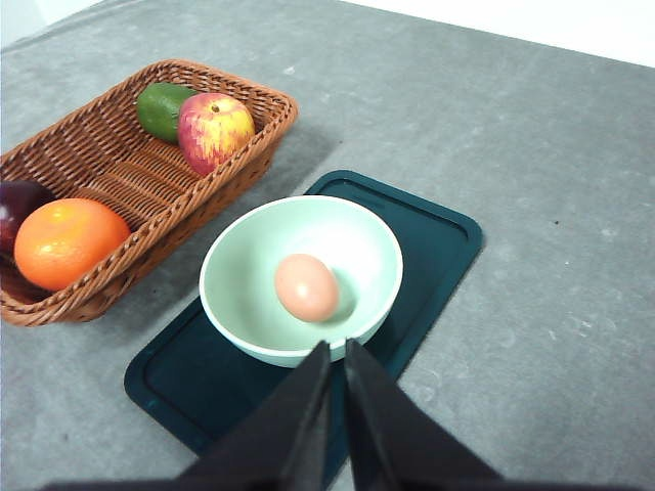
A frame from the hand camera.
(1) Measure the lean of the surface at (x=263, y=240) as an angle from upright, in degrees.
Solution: roughly 21°
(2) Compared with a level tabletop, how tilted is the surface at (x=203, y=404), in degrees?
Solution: roughly 1°
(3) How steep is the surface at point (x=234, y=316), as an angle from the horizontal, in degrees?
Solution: roughly 66°
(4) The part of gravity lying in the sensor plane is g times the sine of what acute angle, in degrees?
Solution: roughly 41°
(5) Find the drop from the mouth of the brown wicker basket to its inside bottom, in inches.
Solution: roughly 2.4 in
